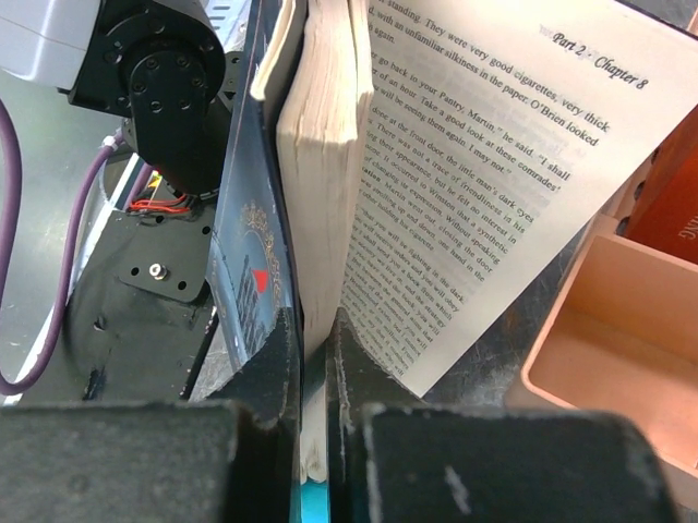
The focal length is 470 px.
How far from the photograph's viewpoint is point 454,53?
158 mm

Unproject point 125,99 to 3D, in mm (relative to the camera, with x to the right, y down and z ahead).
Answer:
(-108, -78, 221)

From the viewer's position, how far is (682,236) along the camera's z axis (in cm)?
21.1

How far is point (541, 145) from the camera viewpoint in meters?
0.152

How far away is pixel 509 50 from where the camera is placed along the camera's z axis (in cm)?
14.8

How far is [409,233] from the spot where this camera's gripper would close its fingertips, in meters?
0.063

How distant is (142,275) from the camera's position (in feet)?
1.011

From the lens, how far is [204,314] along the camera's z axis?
296mm

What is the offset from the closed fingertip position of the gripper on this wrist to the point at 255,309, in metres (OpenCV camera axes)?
(-0.026, 0.002, 0.035)

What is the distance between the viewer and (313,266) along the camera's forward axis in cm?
9.9

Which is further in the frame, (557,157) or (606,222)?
(606,222)

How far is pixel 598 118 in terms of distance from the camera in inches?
5.54

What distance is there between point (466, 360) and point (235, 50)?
0.288m

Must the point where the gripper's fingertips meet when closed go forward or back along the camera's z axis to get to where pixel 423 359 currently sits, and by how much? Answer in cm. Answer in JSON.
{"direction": "forward", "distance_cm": 5.7}

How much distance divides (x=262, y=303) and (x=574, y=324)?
0.539 ft

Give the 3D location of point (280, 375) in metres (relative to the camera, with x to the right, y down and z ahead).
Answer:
(-0.013, 0.022, 0.089)

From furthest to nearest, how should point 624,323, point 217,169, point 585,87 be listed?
point 217,169 > point 624,323 > point 585,87

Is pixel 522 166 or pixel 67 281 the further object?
pixel 67 281

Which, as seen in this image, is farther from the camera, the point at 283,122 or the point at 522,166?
the point at 522,166

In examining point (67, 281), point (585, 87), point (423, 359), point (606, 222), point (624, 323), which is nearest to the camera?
point (585, 87)

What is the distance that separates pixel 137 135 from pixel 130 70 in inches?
1.44

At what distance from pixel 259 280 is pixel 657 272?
0.470 ft

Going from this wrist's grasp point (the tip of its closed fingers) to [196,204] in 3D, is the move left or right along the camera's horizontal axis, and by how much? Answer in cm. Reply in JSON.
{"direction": "left", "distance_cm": 9.3}

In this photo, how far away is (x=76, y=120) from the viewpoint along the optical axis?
15.40 inches

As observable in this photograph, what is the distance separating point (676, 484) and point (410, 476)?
18.7cm

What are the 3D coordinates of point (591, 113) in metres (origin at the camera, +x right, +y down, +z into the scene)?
(0.070, -0.043, 0.141)

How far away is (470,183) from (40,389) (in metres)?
0.301
